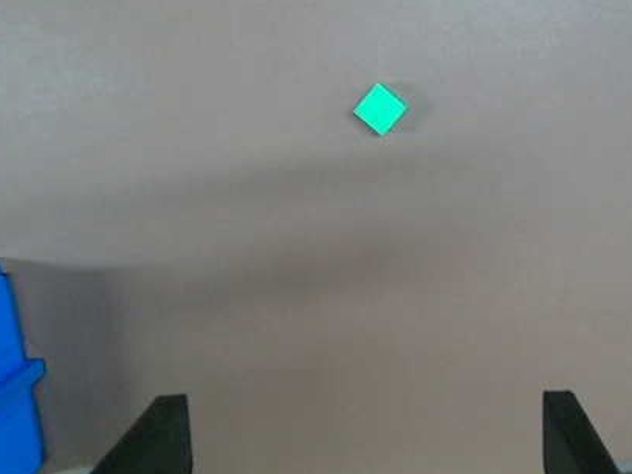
Along the approach direction, how far must the gripper still advance to reach the small bright green matte cube? I need it in inches. No need to be exact. Return JSON.
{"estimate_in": 16}

